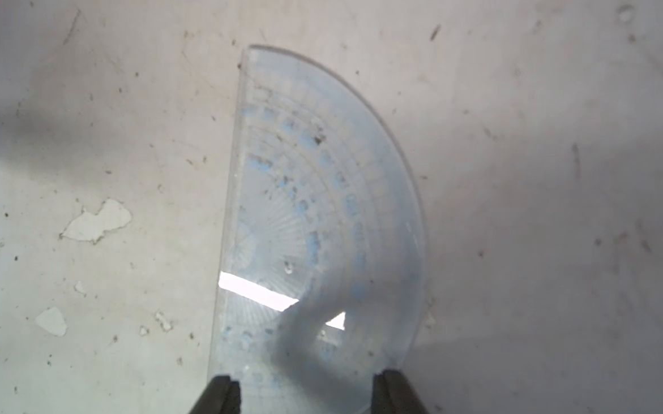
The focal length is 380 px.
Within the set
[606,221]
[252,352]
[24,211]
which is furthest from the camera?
[24,211]

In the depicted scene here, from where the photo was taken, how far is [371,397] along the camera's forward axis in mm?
105

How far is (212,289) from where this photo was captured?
0.12m

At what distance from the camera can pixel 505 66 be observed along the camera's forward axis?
8.3 cm

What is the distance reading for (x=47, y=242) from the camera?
14.0 cm

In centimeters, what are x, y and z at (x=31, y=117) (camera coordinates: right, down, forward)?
(-11.3, -3.2, 13.3)

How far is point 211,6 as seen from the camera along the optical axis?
0.338 feet

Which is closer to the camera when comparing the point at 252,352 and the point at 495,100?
the point at 495,100

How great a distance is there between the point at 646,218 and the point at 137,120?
0.436ft

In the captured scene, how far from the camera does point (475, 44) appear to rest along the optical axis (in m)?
0.08

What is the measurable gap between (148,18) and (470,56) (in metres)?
0.09

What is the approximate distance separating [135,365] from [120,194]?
0.06m

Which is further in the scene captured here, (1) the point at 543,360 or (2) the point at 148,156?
(2) the point at 148,156

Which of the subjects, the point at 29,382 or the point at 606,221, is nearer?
the point at 606,221

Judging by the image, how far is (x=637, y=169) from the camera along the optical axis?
0.08m

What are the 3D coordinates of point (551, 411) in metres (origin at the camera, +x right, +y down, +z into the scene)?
(0.048, 0.042, 0.091)

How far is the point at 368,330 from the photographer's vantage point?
10.2 centimetres

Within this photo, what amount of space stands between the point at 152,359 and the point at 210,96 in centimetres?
8.6

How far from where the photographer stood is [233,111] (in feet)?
0.35

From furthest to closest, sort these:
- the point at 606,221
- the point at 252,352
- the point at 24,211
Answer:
the point at 24,211 → the point at 252,352 → the point at 606,221

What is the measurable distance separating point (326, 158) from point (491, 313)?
52 mm

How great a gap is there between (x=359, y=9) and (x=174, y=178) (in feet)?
0.23

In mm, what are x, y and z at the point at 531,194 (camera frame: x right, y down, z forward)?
(43, -3, 85)
